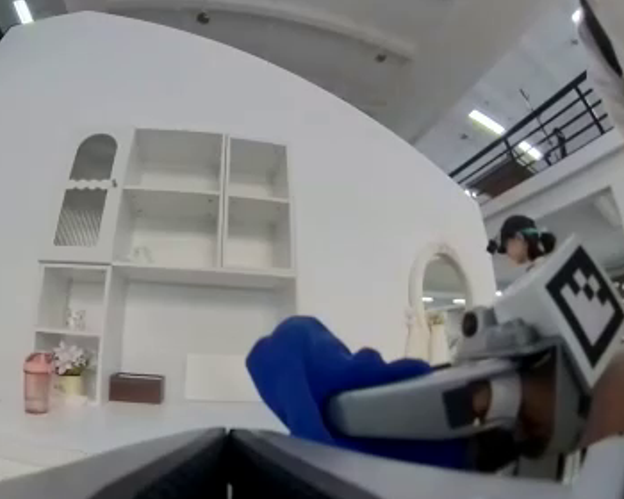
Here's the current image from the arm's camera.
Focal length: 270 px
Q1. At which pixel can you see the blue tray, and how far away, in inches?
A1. no blue tray visible

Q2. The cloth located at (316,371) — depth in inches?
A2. ~5.8 in

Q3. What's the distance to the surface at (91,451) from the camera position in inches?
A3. ~12.6 in

